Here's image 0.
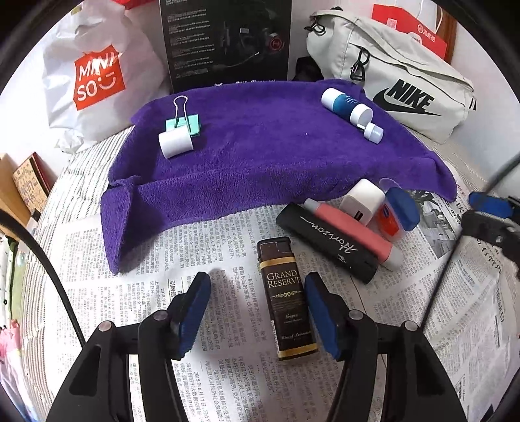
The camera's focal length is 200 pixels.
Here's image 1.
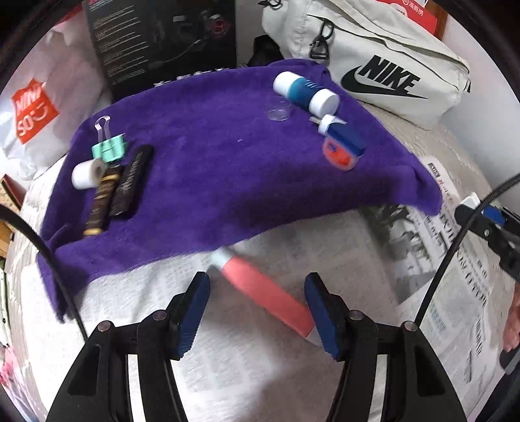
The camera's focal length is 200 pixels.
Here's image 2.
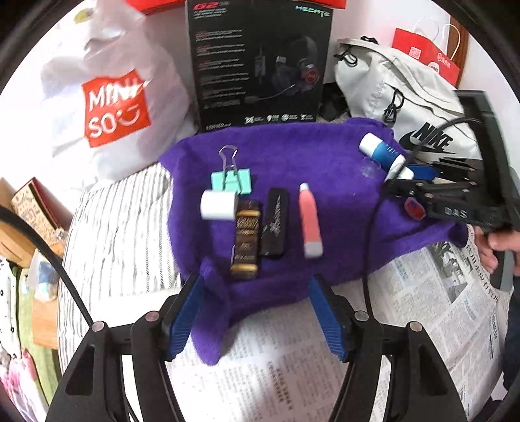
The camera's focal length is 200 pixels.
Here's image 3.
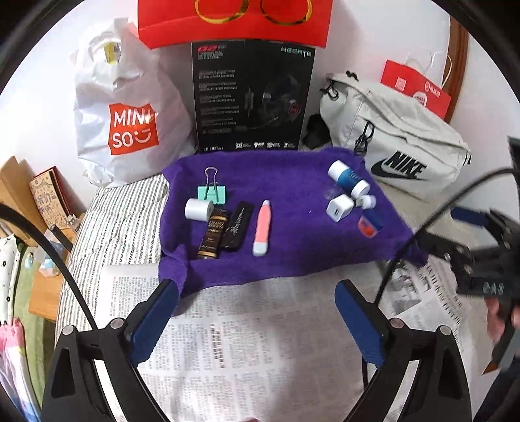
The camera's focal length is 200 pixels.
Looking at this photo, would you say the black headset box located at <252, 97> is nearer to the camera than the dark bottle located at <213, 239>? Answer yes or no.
no
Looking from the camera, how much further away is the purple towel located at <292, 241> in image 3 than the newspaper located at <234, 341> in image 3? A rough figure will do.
0.08 m
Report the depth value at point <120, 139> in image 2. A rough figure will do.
0.18 m
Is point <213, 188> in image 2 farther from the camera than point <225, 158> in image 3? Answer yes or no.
no
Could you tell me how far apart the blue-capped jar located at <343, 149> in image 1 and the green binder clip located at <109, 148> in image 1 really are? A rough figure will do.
0.23 m
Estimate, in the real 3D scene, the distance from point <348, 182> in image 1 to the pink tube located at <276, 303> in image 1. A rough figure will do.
0.09 m
